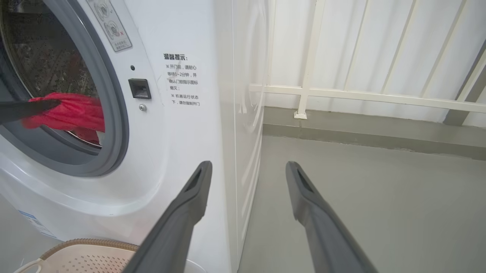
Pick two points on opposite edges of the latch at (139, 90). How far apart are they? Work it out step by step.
True size: about 2.2 cm
Opposite edges: (137, 79), (142, 98)
Size in pixels = sqrt((142 - 137)^2 + (98 - 79)^2) = 20 px
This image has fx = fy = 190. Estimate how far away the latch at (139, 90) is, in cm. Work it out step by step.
Distance from the camera = focal length * true size / size in pixels = 190 * 2.2 / 20 = 20.9 cm
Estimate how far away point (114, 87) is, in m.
0.23
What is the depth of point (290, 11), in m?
0.95
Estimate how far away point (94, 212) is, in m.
0.37
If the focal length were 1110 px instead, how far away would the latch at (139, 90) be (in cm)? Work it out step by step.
Distance from the camera = focal length * true size / size in pixels = 1110 * 2.2 / 20 = 122.1 cm
